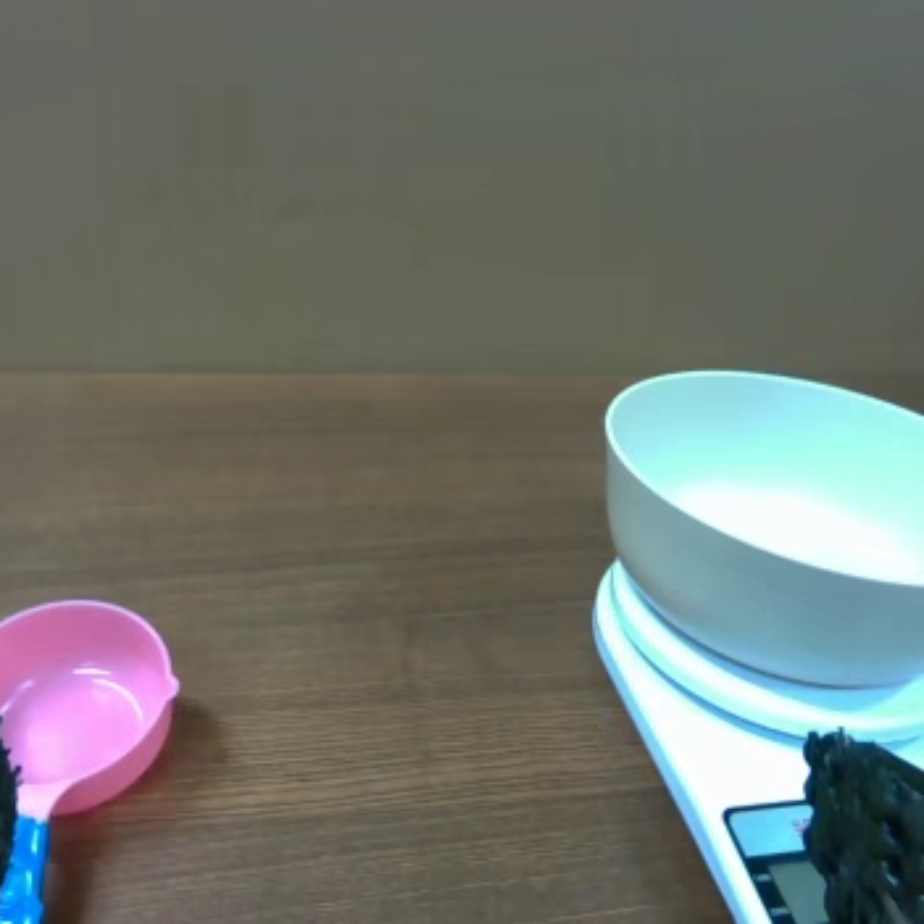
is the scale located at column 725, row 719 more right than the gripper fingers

yes

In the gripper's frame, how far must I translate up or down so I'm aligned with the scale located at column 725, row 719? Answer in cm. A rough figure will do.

The TCP, moving up or down in gripper coordinates to center on the scale located at column 725, row 719, needs to go 15 centimeters down.

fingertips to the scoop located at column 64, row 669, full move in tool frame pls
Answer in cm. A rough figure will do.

Go 14 centimeters left, 13 centimeters down and 18 centimeters forward.

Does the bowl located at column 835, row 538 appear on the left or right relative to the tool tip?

The bowl located at column 835, row 538? right.

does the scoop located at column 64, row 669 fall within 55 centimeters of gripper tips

yes

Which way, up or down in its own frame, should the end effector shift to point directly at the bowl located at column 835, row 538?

In gripper coordinates, the vertical direction toward the bowl located at column 835, row 538 is down.

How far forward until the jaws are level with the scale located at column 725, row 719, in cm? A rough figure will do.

Estimated 17 centimeters.

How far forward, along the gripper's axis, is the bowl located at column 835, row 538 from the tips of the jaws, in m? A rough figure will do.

0.27 meters from the fingertips.

